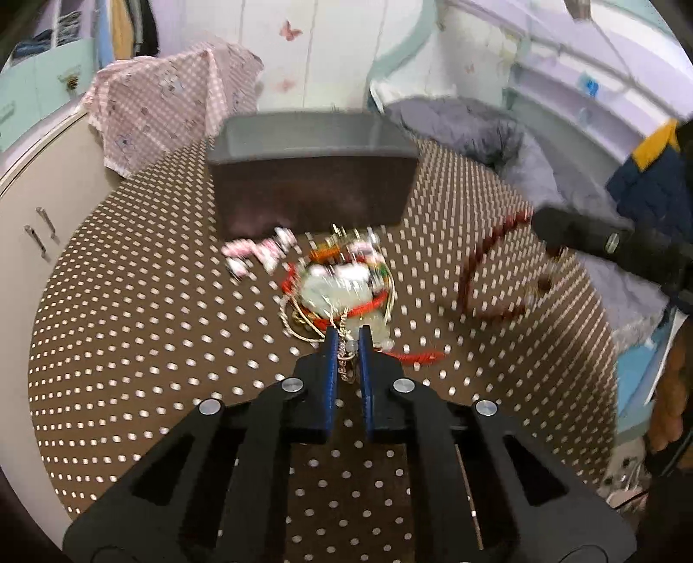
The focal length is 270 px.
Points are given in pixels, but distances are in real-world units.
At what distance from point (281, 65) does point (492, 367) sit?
163.7 centimetres

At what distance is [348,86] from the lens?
4.454 feet

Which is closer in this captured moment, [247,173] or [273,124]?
[247,173]

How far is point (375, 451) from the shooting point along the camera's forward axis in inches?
4.24

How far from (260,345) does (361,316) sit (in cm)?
5.9

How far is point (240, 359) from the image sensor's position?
5.15 inches

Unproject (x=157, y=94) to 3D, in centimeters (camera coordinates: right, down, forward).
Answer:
(-61.2, -55.6, 55.8)

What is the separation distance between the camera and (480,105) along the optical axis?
48.81 inches

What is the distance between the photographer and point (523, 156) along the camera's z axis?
0.73 meters

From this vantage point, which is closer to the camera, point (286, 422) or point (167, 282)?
point (286, 422)

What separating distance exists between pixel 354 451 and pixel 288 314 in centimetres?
8.5

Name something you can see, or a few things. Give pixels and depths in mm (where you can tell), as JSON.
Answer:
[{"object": "open grey tin box", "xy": [312, 147], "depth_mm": 157}, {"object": "thin chain", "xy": [346, 359]}, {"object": "round table", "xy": [129, 325], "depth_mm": 128}]

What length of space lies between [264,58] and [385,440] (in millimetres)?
1652

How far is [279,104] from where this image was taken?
1341mm

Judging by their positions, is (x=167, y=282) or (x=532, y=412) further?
(x=167, y=282)

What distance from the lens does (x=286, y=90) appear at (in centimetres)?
128.7

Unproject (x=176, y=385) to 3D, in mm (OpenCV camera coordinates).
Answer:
(-93, 64, 114)

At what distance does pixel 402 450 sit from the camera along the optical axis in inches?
4.28
